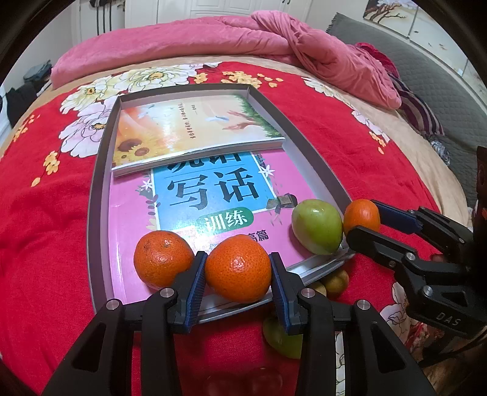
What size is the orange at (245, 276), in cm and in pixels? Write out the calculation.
True span ≈ 3.9 cm
Opposite edges: (216, 246), (264, 295)
Apparent span = √((264 - 216)² + (295 - 246)²) = 69 px
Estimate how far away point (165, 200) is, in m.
0.16
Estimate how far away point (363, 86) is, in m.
0.47
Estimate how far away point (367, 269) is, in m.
0.16
